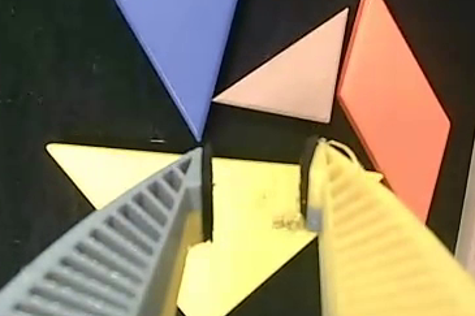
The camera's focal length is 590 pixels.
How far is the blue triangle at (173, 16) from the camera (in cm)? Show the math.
True span: about 3.3 cm
Edges: (116, 2), (228, 31)
Apparent span = sqrt((228 - 116)^2 + (31 - 2)^2) = 116 px
Depth = focal length * true span / apparent span = 590 * 3.3 / 116 = 16.8 cm
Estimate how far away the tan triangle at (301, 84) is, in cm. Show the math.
True span: about 2.4 cm
Edges: (280, 53), (326, 121)
Apparent span = sqrt((326 - 280)^2 + (121 - 53)^2) = 82 px
Depth = focal length * true span / apparent span = 590 * 2.4 / 82 = 17.3 cm
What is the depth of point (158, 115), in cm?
17.4
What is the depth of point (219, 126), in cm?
17.5
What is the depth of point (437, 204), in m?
0.18
